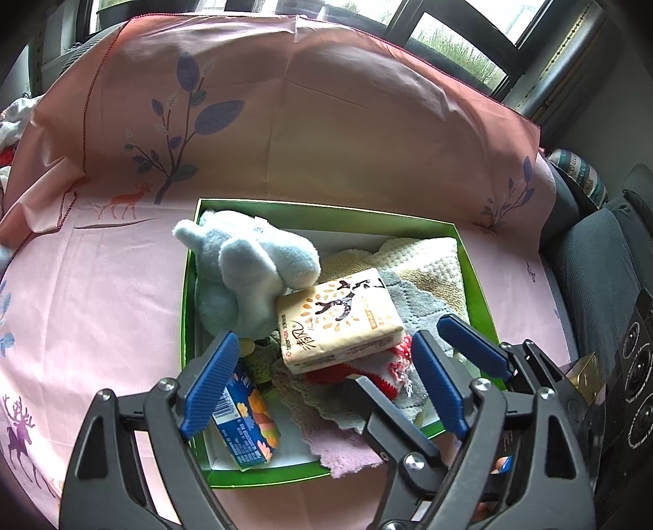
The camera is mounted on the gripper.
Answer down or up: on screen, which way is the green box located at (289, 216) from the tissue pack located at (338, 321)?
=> Up
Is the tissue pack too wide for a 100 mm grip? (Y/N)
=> N
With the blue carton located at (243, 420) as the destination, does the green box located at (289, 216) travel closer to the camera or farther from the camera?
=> Closer
